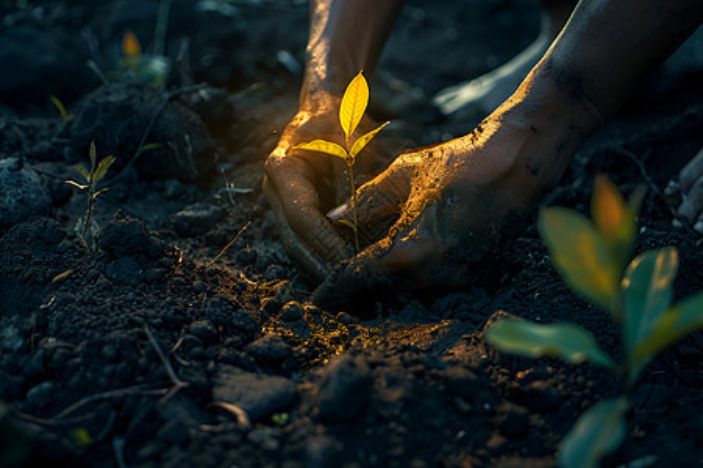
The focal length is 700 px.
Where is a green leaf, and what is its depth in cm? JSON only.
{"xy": [547, 342], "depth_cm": 31.3}
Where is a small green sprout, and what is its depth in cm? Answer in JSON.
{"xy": [349, 127], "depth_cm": 45.0}
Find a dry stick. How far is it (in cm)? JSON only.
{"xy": [91, 400], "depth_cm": 36.9}
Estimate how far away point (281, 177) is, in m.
0.543
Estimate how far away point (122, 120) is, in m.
0.634
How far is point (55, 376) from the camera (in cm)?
38.5
